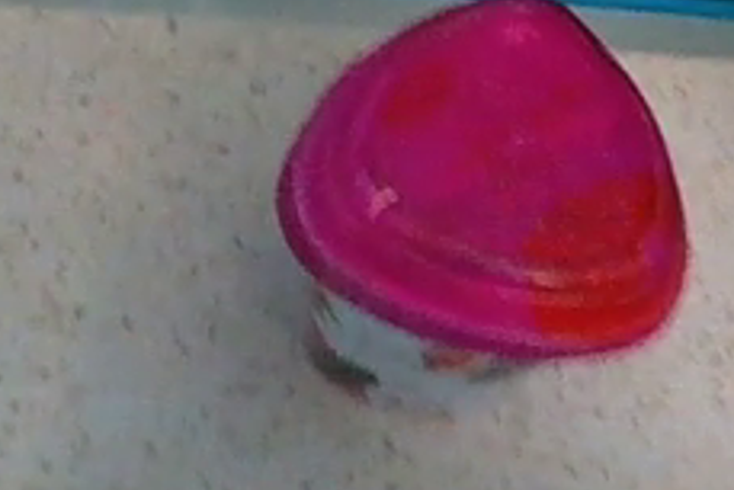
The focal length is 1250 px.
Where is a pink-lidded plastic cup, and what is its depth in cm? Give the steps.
Location: (475, 187)
Endpoints: (292, 249), (665, 143)
Span in the image = √((665 - 292)² + (249 - 143)²) = 388 px
True span ≈ 9.4 cm
Depth = focal length · true span / span in the image = 1250 · 9.4 / 388 = 30.3 cm
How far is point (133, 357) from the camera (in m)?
0.364
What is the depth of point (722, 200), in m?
0.432
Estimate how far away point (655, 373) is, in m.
0.397
